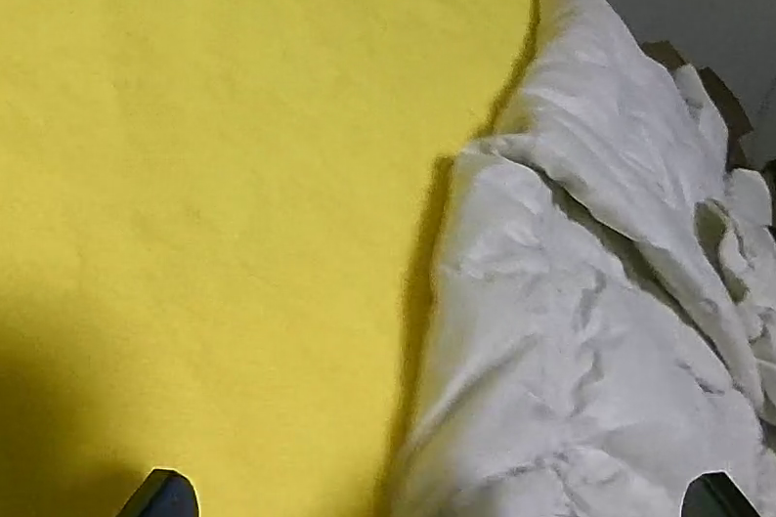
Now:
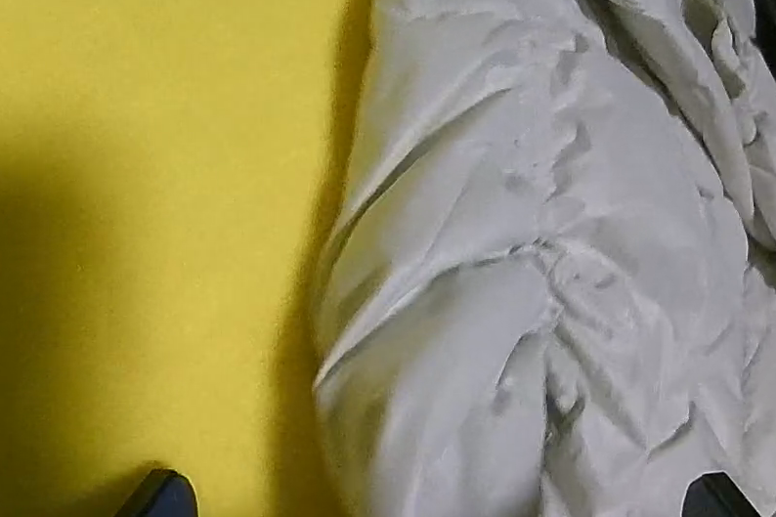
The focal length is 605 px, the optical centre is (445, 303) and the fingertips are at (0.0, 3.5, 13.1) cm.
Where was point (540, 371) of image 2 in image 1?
out of view
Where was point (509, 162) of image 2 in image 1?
[538, 393]
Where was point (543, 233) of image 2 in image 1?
[562, 445]
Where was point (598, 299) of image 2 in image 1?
[605, 492]
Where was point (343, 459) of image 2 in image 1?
out of view
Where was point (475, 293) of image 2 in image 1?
[507, 495]
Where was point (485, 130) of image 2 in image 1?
[521, 371]
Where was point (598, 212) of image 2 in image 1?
[608, 426]
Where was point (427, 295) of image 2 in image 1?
[474, 498]
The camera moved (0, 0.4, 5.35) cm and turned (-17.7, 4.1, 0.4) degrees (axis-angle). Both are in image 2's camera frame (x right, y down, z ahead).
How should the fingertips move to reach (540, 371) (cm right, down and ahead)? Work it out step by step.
In image 1: out of view, so can't triangulate
Depth ≈ 14.9 cm
Right of the camera = (x - centre x) × depth / focal length = (540 - 445) × 14.9 / 605 = 2.3 cm
Down from the camera = (y - centre y) × depth / focal length = (371 - 303) × 14.9 / 605 = 1.7 cm
Offset = (right, down, depth) - fingertips = (2.3, 1.7, 14.9) - (0.0, 3.5, 13.1) = (2.3, -1.8, 1.8) cm
Would the fingertips close on that exact spot? no
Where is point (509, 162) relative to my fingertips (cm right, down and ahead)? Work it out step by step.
In image 1: (538, 393)
Lens distortion: too large to triangulate
Depth ≈ 16.3 cm
Right of the camera = (x - centre x) × depth / focal length = (509 - 445) × 16.3 / 605 = 1.7 cm
Down from the camera = (y - centre y) × depth / focal length = (162 - 303) × 16.3 / 605 = -3.8 cm
Offset = (right, down, depth) - fingertips = (1.7, -3.8, 16.3) - (0.0, 3.5, 13.1) = (1.7, -7.3, 3.2) cm
Would the fingertips close on that exact spot? no
